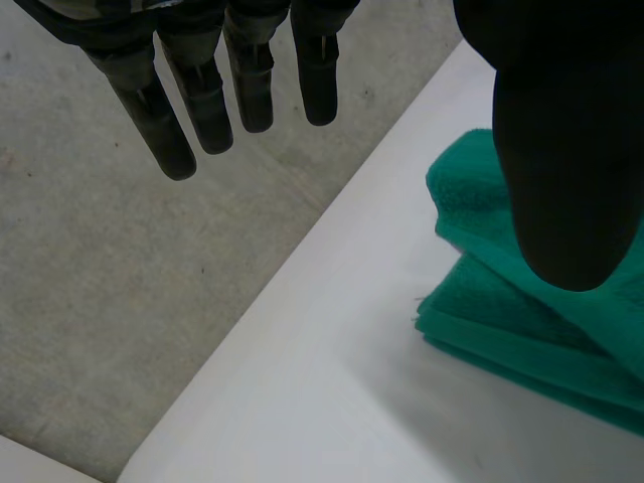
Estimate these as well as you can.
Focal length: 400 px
<question>Let me know the depth of the spot at [222, 55]. Report lengths in inches. Format: JSON</question>
<answer>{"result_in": 24.4}</answer>
<question>I wonder if the spot at [371, 431] is further away from the camera than the spot at [123, 138]. Format: JSON</question>
<answer>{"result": false}</answer>
<question>How much more distant from the viewpoint is the spot at [27, 319] than the spot at [299, 413]? Report lengths in inches. Format: JSON</question>
<answer>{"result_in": 9.3}</answer>
<question>Find the depth of the spot at [575, 418]. Report lengths in inches. Format: JSON</question>
<answer>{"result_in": 6.9}</answer>
<question>Depth estimate for the spot at [194, 280], please. Report lengths in inches. Format: JSON</question>
<answer>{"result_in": 25.3}</answer>
<question>Based on this photo, what's the distance between the spot at [27, 319] and the spot at [299, 413]? Report lengths in inches. Format: JSON</question>
<answer>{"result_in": 18.8}</answer>
